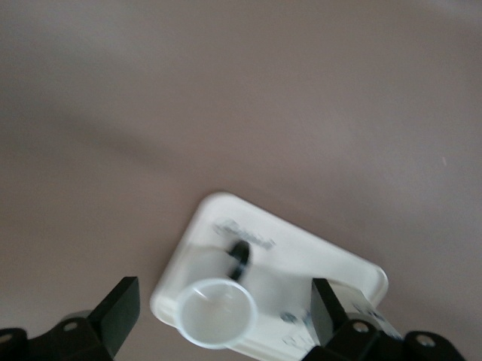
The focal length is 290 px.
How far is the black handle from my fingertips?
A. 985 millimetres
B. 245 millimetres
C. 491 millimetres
B
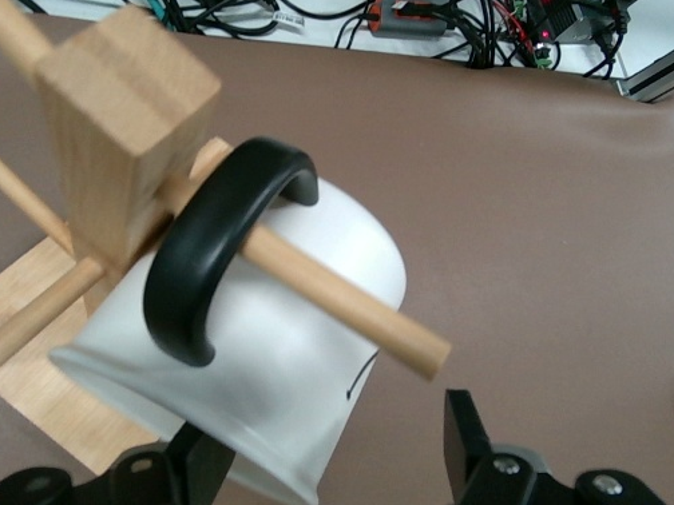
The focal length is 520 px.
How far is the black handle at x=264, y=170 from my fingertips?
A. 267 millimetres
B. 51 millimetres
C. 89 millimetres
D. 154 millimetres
C
